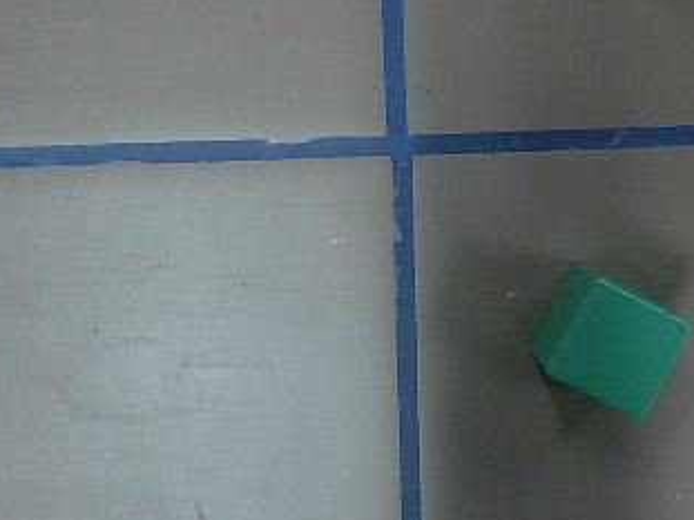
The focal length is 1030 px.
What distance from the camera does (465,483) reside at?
515 millimetres

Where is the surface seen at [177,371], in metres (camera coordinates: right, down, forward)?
(-0.083, 0.054, 0.510)

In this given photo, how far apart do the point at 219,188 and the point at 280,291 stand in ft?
0.188

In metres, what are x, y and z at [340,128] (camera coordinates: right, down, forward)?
(-0.003, -0.063, 0.491)

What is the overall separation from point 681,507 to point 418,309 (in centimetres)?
16.6

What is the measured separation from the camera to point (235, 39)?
1.595ft

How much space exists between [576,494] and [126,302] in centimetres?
24.1

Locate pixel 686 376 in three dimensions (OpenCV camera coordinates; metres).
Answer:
(0.166, 0.057, 0.504)

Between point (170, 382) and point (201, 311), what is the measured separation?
0.128 feet

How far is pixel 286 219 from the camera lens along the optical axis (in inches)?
19.60

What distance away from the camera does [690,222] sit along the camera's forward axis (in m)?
0.493

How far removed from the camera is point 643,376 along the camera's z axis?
45.3 cm

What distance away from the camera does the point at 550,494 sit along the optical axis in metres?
0.515

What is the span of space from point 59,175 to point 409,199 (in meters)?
0.168

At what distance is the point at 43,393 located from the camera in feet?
1.685

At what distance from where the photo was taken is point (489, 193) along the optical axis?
0.494m

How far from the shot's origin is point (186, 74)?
48.9 cm

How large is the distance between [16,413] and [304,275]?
158mm
